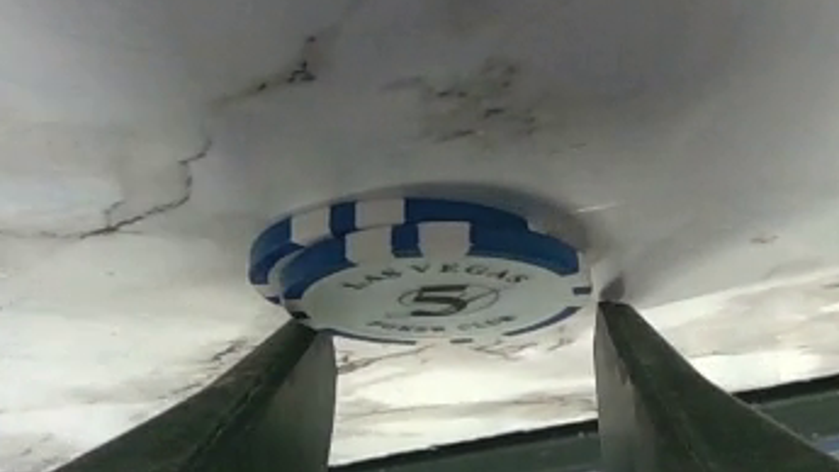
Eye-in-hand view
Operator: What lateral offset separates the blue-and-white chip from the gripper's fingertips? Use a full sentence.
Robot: The left-right offset of the blue-and-white chip with respect to the end effector is 0.004 m left.
